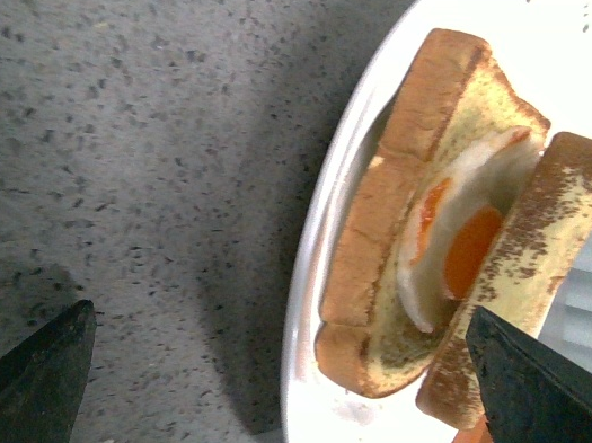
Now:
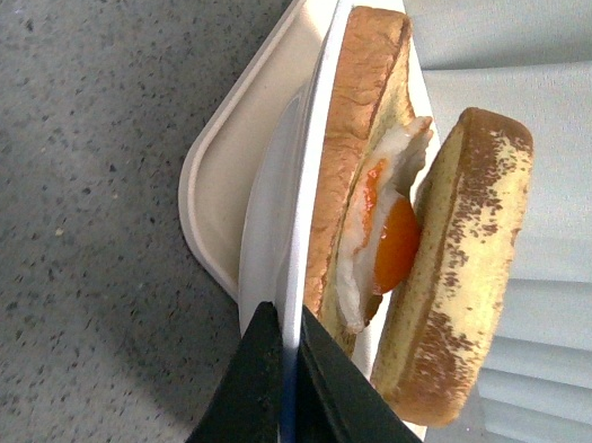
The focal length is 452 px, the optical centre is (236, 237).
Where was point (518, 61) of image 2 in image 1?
out of view
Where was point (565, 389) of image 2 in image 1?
out of view
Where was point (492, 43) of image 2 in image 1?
out of view
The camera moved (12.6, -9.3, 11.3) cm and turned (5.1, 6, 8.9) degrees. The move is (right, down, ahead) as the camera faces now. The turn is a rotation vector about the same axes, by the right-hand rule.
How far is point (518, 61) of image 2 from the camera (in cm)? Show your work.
In image 1: out of view, so can't triangulate
Depth by eye ≈ 31.4 cm
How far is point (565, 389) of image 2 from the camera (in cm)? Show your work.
In image 1: out of view, so can't triangulate
Depth by eye ≈ 57.0 cm
